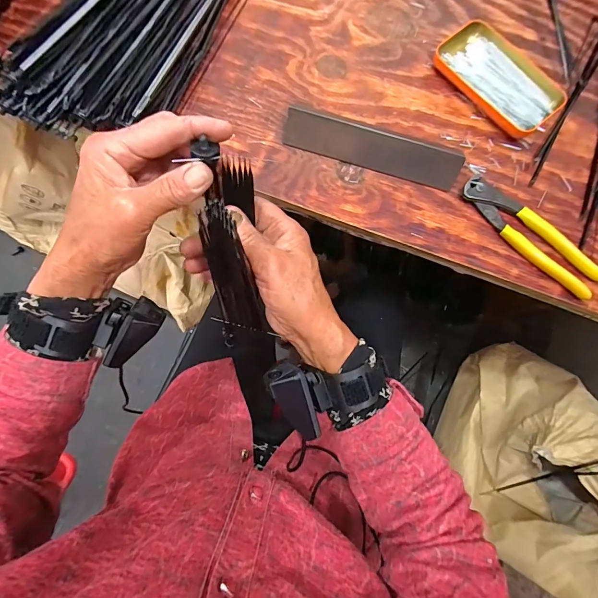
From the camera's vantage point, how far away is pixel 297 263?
0.873 feet

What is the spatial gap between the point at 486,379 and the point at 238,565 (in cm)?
69.9

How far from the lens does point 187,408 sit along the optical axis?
0.49 meters

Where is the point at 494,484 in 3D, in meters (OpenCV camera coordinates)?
(0.397, 0.376, 0.708)

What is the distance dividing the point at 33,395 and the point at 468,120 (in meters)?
0.50

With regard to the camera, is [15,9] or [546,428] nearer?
[15,9]

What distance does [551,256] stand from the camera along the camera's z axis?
14.31 inches

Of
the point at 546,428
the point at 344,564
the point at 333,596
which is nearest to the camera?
the point at 333,596

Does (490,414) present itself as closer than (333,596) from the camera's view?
No

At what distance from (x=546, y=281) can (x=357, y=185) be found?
21.9 cm

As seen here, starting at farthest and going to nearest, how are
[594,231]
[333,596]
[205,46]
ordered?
[205,46]
[594,231]
[333,596]

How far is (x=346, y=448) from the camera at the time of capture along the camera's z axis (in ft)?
0.96

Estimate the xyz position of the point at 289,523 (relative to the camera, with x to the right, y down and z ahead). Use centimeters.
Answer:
(-0.8, 18.3, 28.5)

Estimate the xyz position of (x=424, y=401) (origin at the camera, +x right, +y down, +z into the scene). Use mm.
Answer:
(385, 317, 1076)

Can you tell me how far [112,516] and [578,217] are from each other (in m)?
0.52

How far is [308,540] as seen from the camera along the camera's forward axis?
28.1cm

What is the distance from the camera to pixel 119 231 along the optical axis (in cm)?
22.3

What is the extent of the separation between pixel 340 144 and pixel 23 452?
0.41 metres

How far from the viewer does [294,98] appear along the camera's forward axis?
1.324 feet

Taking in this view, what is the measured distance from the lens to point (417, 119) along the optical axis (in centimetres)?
40.0

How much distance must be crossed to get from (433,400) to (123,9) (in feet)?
3.66

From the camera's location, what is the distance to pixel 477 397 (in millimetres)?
759
